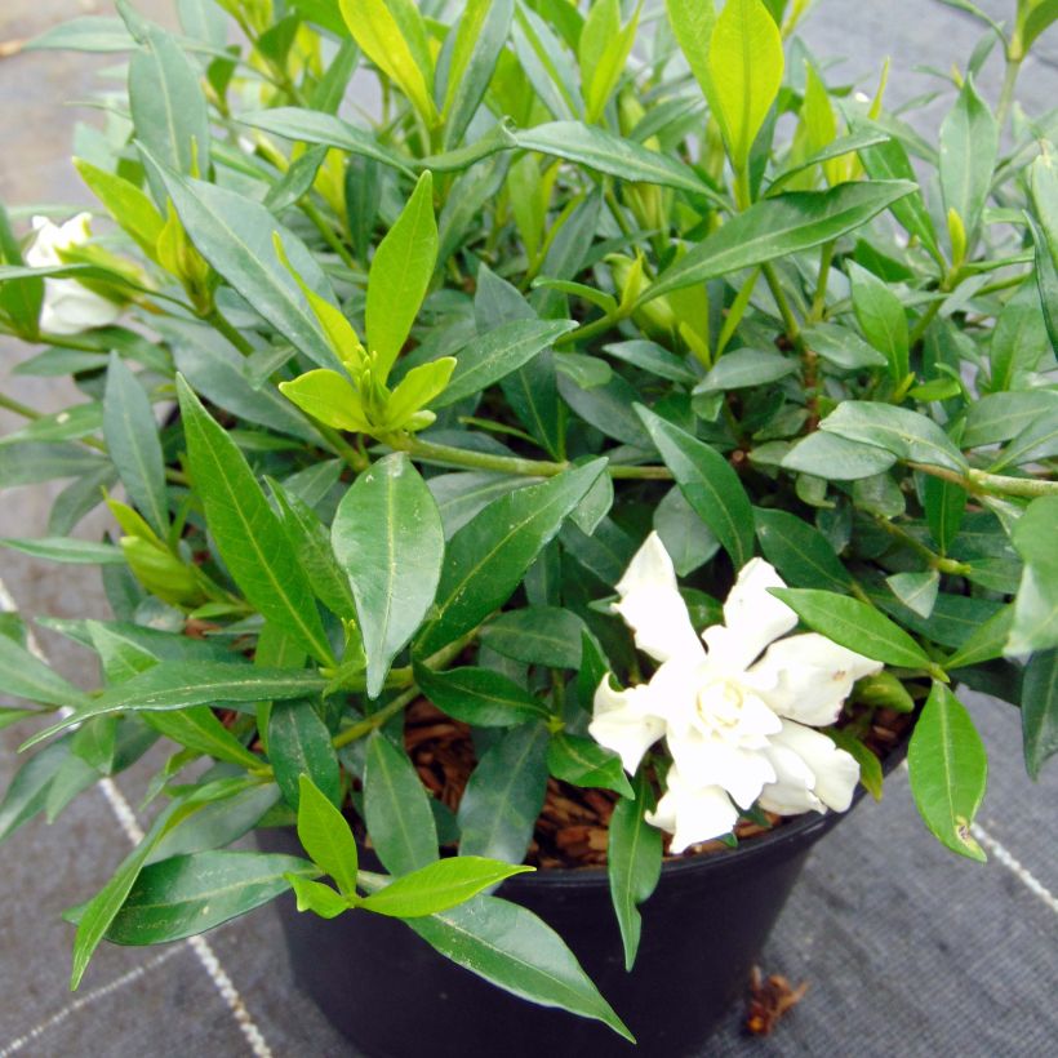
Actual length of the green leaf at x=249, y=530, please. Roughly is fine. roughly 6 cm
Width of the gardenia flower at x=728, y=703 please. Roughly is fine. roughly 6 cm
What would you say the width of the white flower petal at x=656, y=604 is? Roughly is fine. roughly 1 cm
Tell me how far into the scene the green leaf at x=249, y=530 sits, measured from the camera. Roughly is fine. roughly 30 cm
Ranking the gardenia flower at x=728, y=703 and the brown debris at x=769, y=1001 by distance from the camera, which comes out farther? the brown debris
How far apart are the gardenia flower at x=728, y=703 and the green leaf at x=249, y=530 in real space, point to point? Roughly is fine. roughly 9 cm
